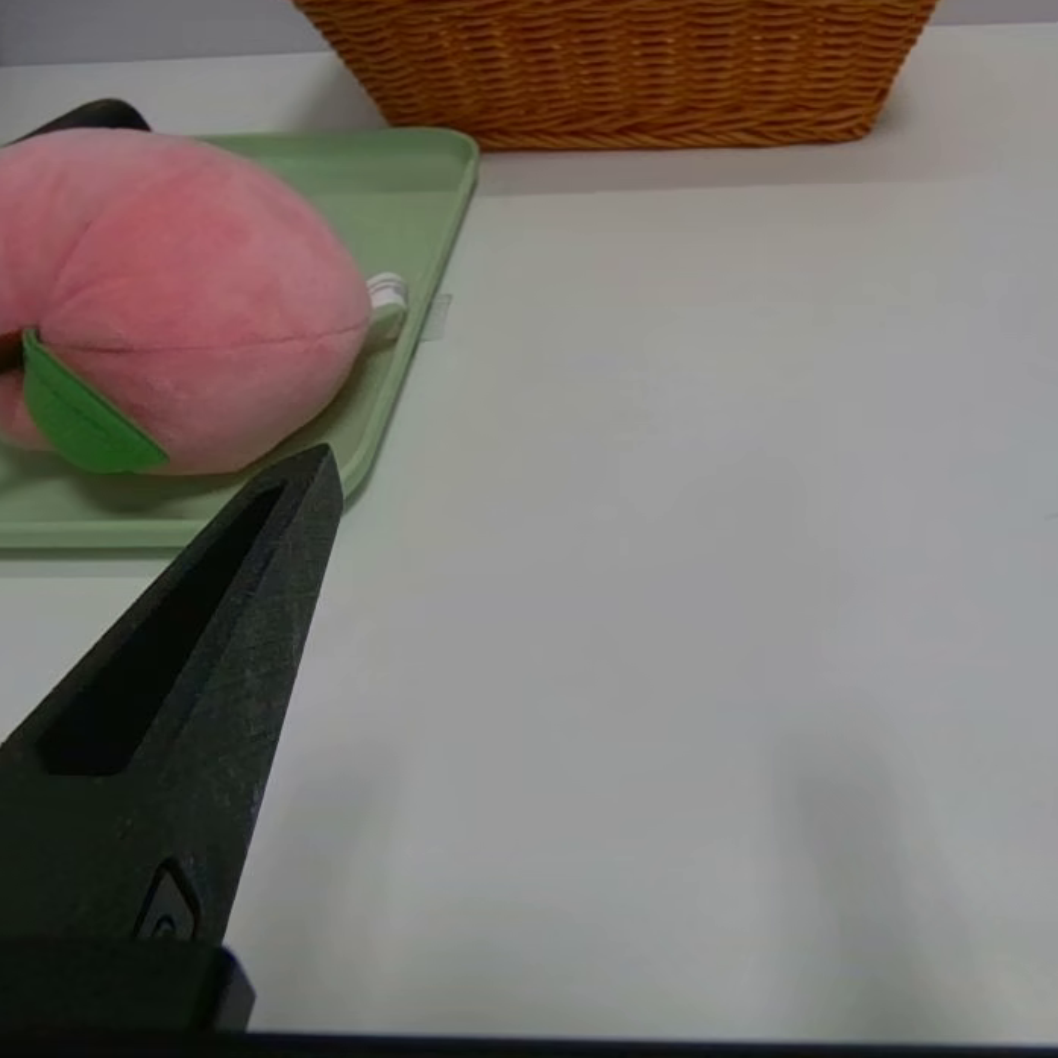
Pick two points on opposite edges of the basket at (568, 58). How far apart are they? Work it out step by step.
Physical size ≈ 23.7 cm
Edge pixels: (340, 56), (905, 56)
Apparent size = 905 − 340 = 565 px
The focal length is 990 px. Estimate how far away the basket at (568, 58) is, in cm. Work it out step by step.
Depth = focal length × physical size ÷ apparent size = 990 × 23.7 ÷ 565 = 41.5 cm
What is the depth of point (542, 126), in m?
0.438
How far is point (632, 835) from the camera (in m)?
0.200
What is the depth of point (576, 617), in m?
0.243
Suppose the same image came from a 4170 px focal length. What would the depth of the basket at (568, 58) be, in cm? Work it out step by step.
Depth = focal length × physical size ÷ apparent size = 4170 × 23.7 ÷ 565 = 174.9 cm
